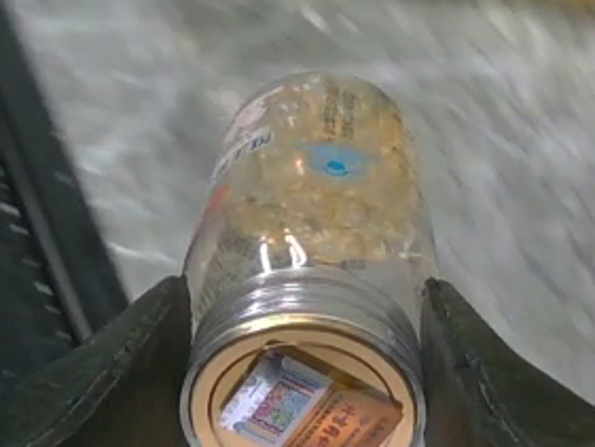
From where the camera is, is the point at (312, 191) the more distant one compared to the point at (11, 255)? Answer yes or no.
no
What's the depth of the point at (58, 145) in this frame? (in inches) Tell me briefly.
16.0 inches, roughly.
Please tell me whether the point at (460, 314) or the point at (534, 234) is farther from the camera. Tell me briefly.
The point at (534, 234), it's more distant.
What's the as-the-crow-flies distance from the point at (312, 191) to the point at (422, 147)? (in inches) Tell me briefly.
It's about 8.8 inches.
Estimate depth: the point at (545, 58). (in inches) Tell me briefly.
Close to 13.9 inches.
Need depth of the point at (422, 147) from the camera. (in inches) Tell me briefly.
The point at (422, 147) sits about 14.4 inches away.
